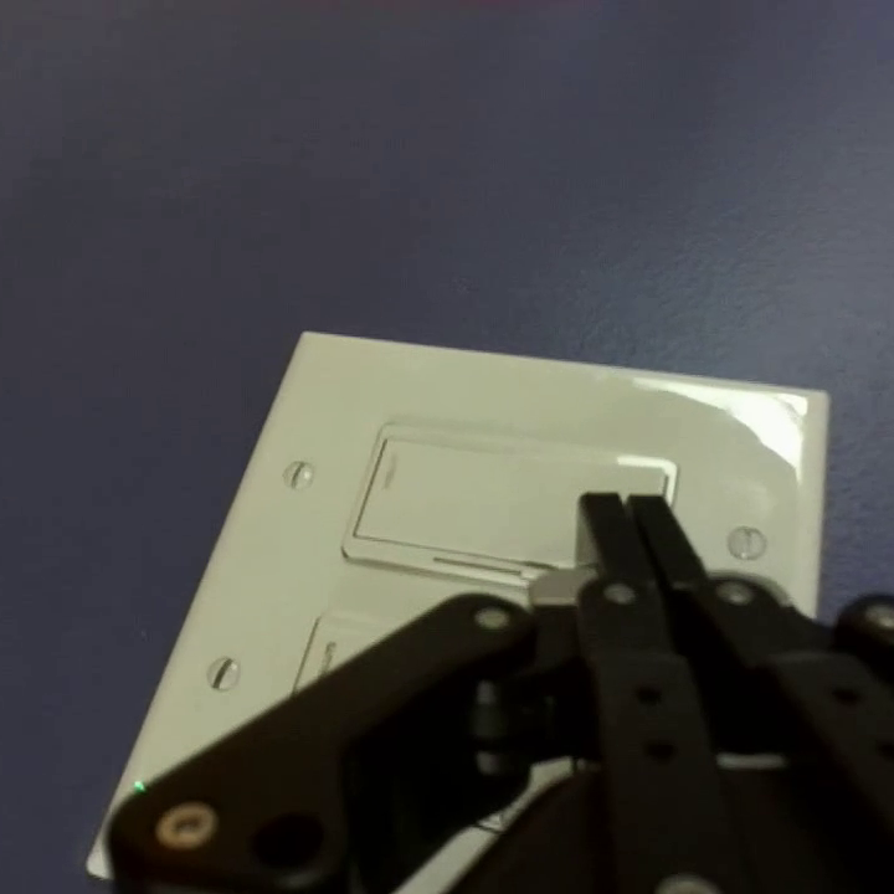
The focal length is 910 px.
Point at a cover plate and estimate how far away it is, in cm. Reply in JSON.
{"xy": [266, 585], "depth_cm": 19.2}
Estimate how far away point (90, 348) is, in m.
0.240
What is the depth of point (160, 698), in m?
0.183
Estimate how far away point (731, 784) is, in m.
0.091
